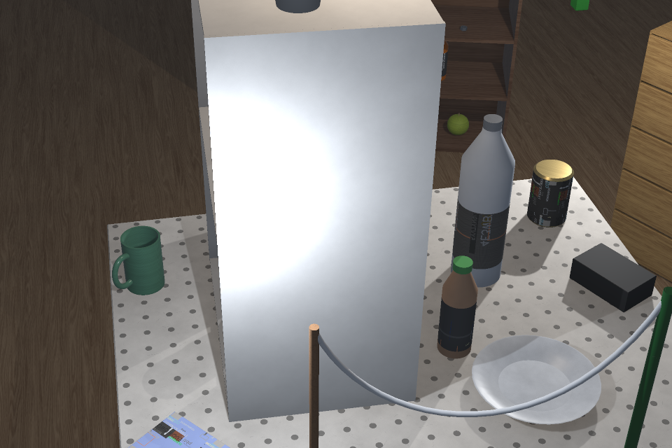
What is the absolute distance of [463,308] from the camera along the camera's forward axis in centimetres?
159.8

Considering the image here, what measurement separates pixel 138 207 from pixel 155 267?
1543 mm

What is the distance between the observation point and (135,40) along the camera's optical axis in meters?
4.251

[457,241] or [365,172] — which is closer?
[365,172]

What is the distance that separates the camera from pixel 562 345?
5.444ft

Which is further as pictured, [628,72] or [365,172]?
[628,72]

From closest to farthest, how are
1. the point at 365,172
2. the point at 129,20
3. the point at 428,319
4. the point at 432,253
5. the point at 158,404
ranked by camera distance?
the point at 365,172 < the point at 158,404 < the point at 428,319 < the point at 432,253 < the point at 129,20

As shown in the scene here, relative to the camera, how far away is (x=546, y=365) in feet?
5.387

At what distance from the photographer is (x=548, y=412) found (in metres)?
1.555

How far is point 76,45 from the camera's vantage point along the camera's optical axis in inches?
165.41

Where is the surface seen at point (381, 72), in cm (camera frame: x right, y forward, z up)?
(5.5, 124.7, 18.2)

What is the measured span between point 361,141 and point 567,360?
0.576 m

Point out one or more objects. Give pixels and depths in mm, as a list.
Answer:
- plate (534, 377): 1619 mm
- mug (141, 261): 1737 mm

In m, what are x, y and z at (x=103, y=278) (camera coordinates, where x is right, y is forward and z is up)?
(-0.663, 2.966, -0.157)

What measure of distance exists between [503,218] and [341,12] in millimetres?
616

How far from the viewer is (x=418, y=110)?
50.65 inches

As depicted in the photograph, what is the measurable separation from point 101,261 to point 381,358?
5.559 ft

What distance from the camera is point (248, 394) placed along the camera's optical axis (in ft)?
4.965
